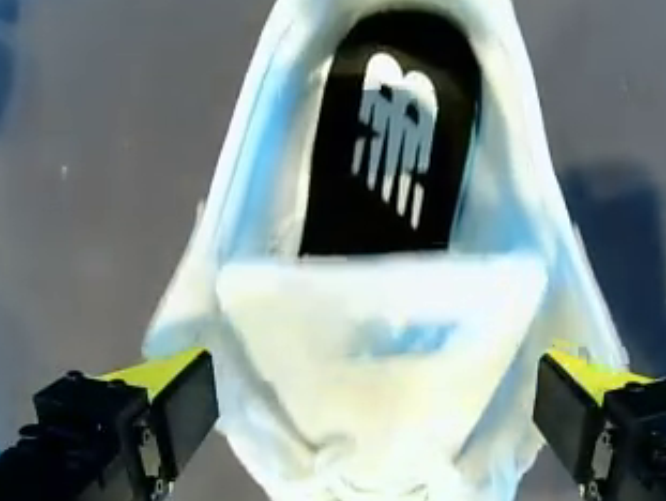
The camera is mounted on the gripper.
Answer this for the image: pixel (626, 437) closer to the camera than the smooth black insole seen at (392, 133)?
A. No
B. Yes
B.
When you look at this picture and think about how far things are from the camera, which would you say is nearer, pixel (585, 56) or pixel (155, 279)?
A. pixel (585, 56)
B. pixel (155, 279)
A.
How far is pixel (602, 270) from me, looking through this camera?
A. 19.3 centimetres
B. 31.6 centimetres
A.
